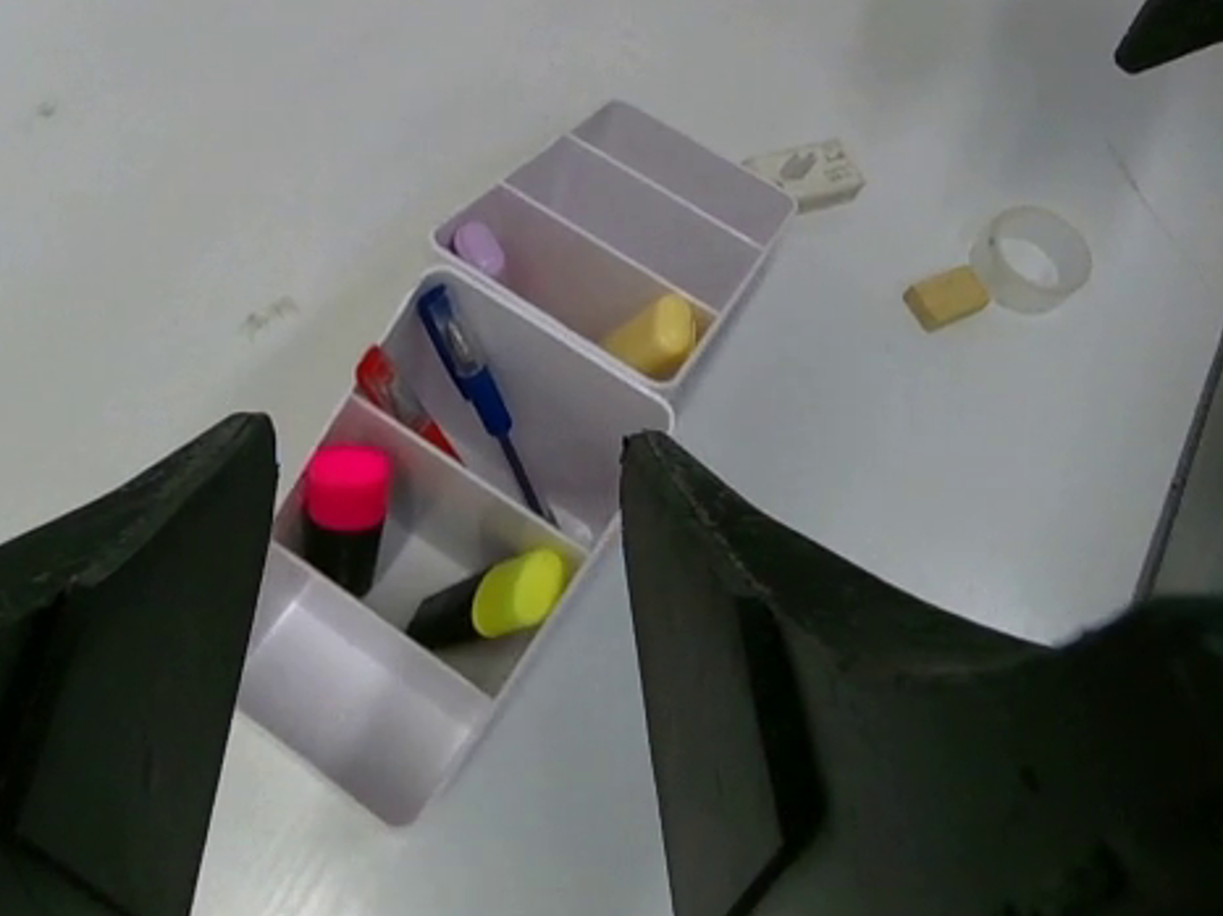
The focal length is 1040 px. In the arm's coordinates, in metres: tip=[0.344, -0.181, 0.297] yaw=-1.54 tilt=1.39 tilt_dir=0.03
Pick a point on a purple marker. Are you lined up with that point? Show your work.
Purple marker: pixel (473, 242)
Where the gripper would land, going straight down: (439, 730)
Gap right in the picture ≈ 0.007 m
Gap up in the picture ≈ 0.142 m
Picture right, in the arm's axes = (cos(yaw), sin(yaw)) = (cos(-1.54), sin(-1.54)) = (0.031, -1.000)
Picture up, in the arm's axes = (-sin(yaw), cos(yaw)) = (1.000, 0.031)
Move = gap right × picture right + gap up × picture up = 0.007 × (0.031, -1.000) + 0.142 × (1.000, 0.031) = (0.142, -0.003) m
New position = tip + move = (0.344, -0.181) + (0.142, -0.003) = (0.486, -0.184) m
Length of the move = √(0.142² + (-0.003)²) = 0.142 m
Lined up (within 0.02 m)? 0.142 ≥ 0.02, so no
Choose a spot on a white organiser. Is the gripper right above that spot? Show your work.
White organiser: pixel (625, 213)
Where the gripper would land, going straight down: (439, 730)
Gap right in the picture ≈ 0.070 m
Gap up in the picture ≈ 0.189 m
Picture right, in the arm's axes = (cos(yaw), sin(yaw)) = (cos(-1.54), sin(-1.54)) = (0.031, -1.000)
Picture up, in the arm's axes = (-sin(yaw), cos(yaw)) = (1.000, 0.031)
Move = gap right × picture right + gap up × picture up = 0.070 × (0.031, -1.000) + 0.189 × (1.000, 0.031) = (0.191, -0.064) m
New position = tip + move = (0.344, -0.181) + (0.191, -0.064) = (0.535, -0.245) m
Length of the move = √(0.191² + (-0.064)²) = 0.201 m
Lined up (within 0.02 m)? 0.201 ≥ 0.02, so no
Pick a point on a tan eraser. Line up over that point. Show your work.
Tan eraser: pixel (951, 295)
Where the gripper would land, going straight down: (439, 730)
Gap right in the picture ≈ 0.236 m
Gap up in the picture ≈ 0.197 m
Picture right, in the arm's axes = (cos(yaw), sin(yaw)) = (cos(-1.54), sin(-1.54)) = (0.031, -1.000)
Picture up, in the arm's axes = (-sin(yaw), cos(yaw)) = (1.000, 0.031)
Move = gap right × picture right + gap up × picture up = 0.236 × (0.031, -1.000) + 0.197 × (1.000, 0.031) = (0.204, -0.230) m
New position = tip + move = (0.344, -0.181) + (0.204, -0.230) = (0.548, -0.411) m
Length of the move = √(0.204² + (-0.230)²) = 0.307 m
Lined up already (within 0.02 m)? 0.307 ≥ 0.02, so no
